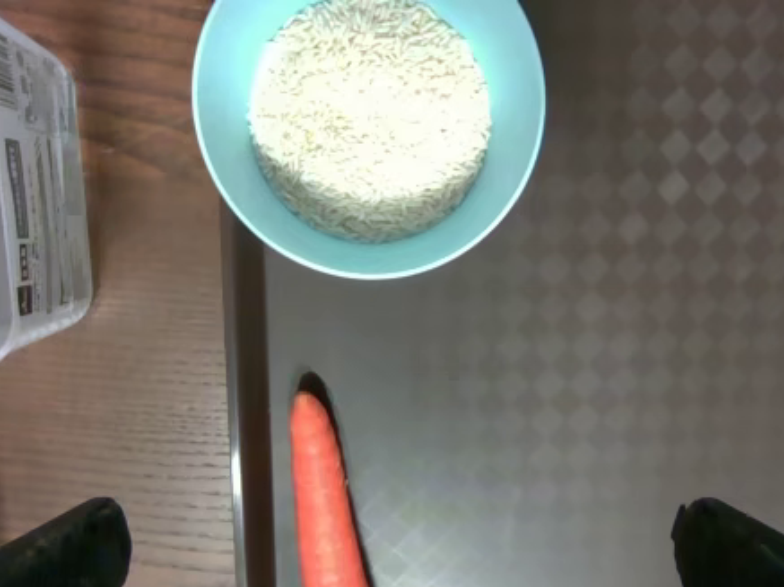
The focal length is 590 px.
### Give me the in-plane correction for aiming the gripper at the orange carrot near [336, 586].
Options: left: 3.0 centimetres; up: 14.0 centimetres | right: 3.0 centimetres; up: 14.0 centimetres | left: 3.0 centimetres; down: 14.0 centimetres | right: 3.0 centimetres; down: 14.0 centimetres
left: 3.0 centimetres; down: 14.0 centimetres

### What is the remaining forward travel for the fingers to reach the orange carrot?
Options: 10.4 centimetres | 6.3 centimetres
10.4 centimetres

